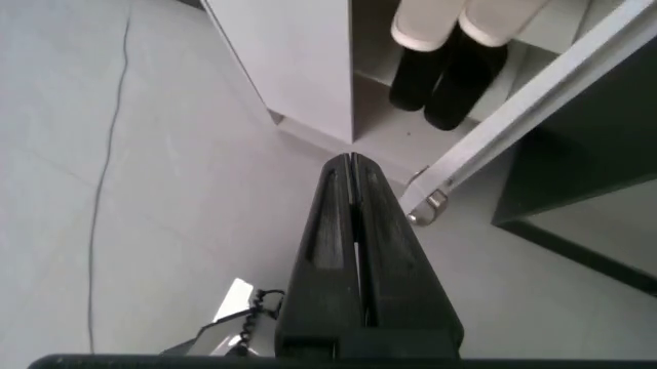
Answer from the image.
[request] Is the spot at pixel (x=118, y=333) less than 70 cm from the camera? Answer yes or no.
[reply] No
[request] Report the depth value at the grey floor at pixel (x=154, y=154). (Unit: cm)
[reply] 112.8 cm or so.
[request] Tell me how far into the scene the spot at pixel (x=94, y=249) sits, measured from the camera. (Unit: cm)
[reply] Depth: 114.0 cm.
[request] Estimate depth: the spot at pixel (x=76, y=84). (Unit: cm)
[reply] It's roughly 119.7 cm from the lens.
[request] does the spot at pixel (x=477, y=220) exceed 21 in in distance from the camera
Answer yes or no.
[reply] Yes
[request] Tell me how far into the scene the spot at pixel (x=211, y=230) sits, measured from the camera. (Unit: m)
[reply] 1.097 m from the camera.
